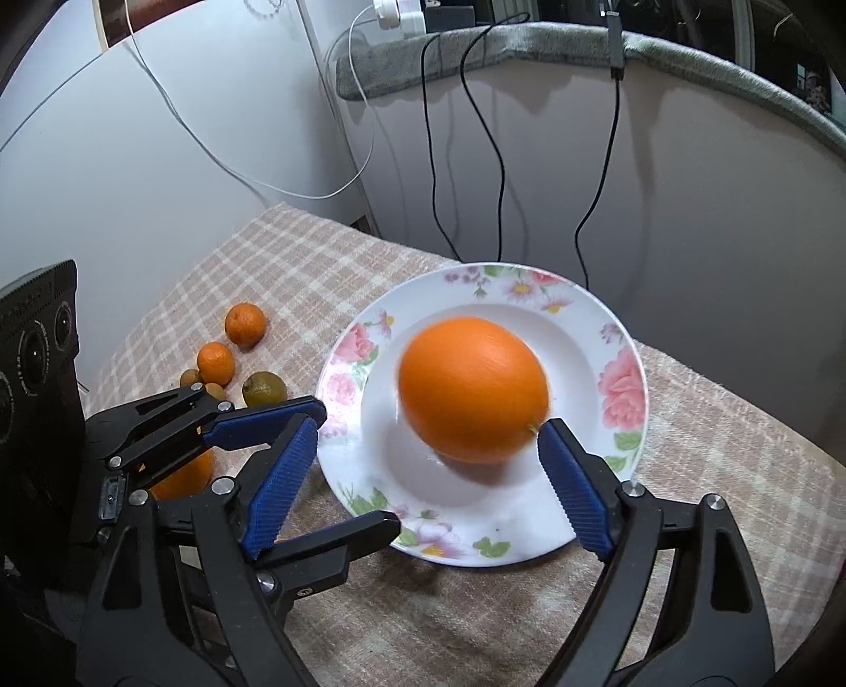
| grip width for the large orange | 65 mm |
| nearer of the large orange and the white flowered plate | the large orange |
